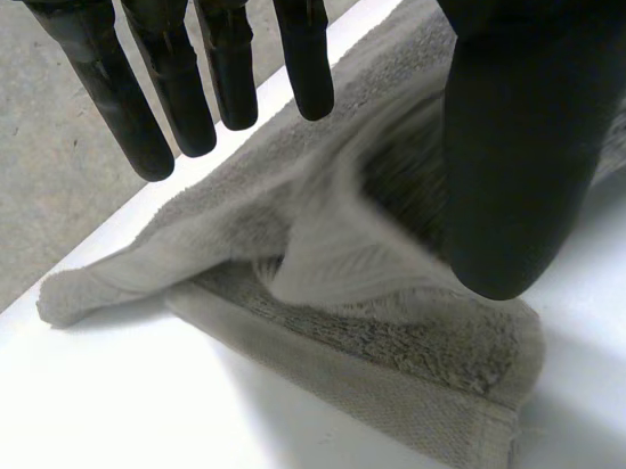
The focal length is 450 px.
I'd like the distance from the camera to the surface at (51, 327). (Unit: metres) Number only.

0.464

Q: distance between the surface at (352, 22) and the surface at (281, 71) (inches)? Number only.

5.0

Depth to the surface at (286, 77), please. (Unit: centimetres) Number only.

62.1

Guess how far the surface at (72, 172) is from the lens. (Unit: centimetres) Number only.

57.3

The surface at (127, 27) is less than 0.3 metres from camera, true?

No.

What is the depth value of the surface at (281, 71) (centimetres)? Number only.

66.3

